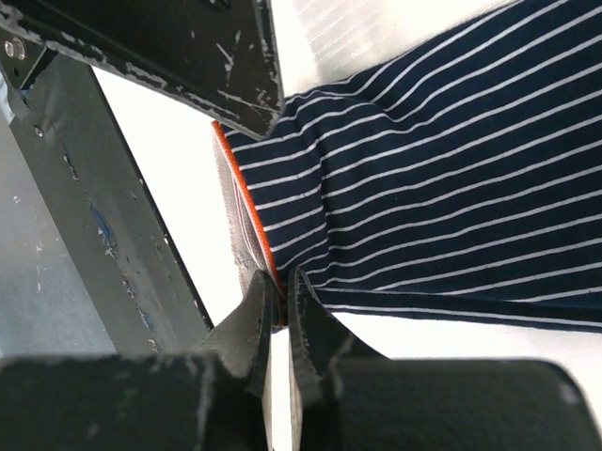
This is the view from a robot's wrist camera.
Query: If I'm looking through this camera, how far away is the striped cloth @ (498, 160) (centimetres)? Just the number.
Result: 13.5
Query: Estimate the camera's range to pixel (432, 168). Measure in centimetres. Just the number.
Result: 14.5
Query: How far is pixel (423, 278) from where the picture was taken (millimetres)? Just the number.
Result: 158
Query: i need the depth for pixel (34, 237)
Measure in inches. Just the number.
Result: 13.8
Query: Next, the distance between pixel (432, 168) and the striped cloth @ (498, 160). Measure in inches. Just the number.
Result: 0.8
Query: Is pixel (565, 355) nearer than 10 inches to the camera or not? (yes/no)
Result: yes
